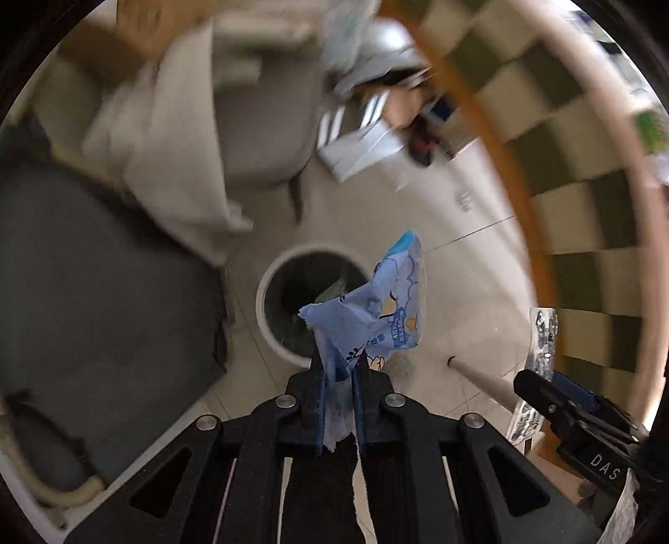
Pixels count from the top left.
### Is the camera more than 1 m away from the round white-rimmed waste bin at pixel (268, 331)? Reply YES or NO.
NO

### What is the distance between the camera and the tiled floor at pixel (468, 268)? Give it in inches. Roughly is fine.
Somewhere near 32 in.

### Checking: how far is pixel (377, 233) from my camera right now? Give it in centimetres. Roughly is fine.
It's roughly 77 cm from the lens.

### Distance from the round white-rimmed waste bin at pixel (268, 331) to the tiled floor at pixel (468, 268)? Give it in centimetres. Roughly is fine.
Looks like 70 cm.

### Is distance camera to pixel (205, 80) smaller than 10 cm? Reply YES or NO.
NO

